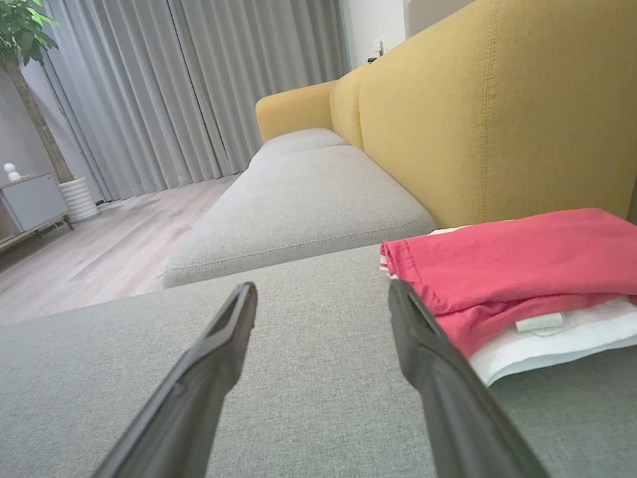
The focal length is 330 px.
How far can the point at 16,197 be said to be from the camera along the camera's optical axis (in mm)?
2227

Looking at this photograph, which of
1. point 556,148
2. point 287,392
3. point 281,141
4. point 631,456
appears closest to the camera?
point 631,456

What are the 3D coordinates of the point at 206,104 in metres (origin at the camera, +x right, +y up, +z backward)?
(-1.145, 1.372, -3.441)

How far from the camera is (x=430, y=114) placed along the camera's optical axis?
2.241 feet

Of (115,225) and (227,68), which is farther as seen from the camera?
(227,68)

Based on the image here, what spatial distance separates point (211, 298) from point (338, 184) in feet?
1.73

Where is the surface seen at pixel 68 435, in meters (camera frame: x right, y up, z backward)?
(-0.183, -0.143, -0.221)

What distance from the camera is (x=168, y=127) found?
3495 millimetres

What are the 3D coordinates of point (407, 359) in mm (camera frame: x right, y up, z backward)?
(24, -32, -84)

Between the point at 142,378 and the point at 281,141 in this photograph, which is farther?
the point at 281,141

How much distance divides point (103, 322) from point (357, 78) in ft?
5.00

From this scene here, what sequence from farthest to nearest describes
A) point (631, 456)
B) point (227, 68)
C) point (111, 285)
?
point (227, 68) → point (111, 285) → point (631, 456)

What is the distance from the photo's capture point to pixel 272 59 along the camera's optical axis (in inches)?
131.60

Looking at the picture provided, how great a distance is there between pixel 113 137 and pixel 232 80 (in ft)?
4.58

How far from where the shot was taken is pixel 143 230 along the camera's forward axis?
2255 mm

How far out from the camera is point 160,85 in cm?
335.2

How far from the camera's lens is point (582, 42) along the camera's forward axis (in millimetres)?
472

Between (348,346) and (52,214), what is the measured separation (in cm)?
308.1

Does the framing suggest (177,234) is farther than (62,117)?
No

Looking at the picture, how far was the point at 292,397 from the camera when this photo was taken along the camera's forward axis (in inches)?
8.56

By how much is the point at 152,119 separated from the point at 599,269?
156.17 inches

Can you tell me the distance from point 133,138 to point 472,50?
377.2 cm

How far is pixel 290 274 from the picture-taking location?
0.40 metres
